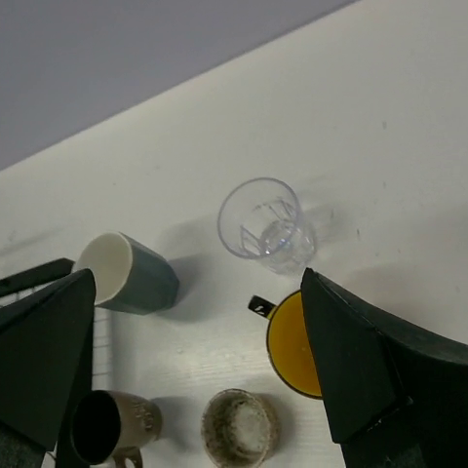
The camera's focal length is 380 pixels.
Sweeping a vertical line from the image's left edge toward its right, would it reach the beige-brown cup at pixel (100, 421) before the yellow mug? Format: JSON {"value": "yes"}
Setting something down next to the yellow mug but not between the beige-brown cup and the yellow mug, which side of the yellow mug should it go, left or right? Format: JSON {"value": "right"}
